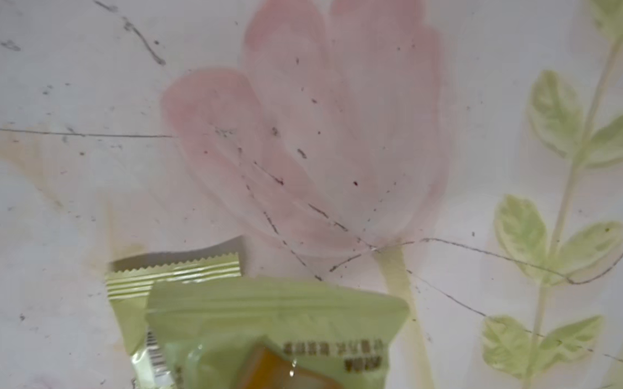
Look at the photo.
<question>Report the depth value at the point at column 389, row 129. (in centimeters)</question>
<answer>14.6</answer>
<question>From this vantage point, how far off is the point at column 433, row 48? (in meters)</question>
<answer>0.142</answer>
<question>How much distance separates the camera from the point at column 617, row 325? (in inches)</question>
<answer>6.8</answer>
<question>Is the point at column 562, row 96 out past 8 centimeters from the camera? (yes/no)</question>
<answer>yes</answer>
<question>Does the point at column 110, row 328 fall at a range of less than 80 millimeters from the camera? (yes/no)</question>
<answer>no</answer>
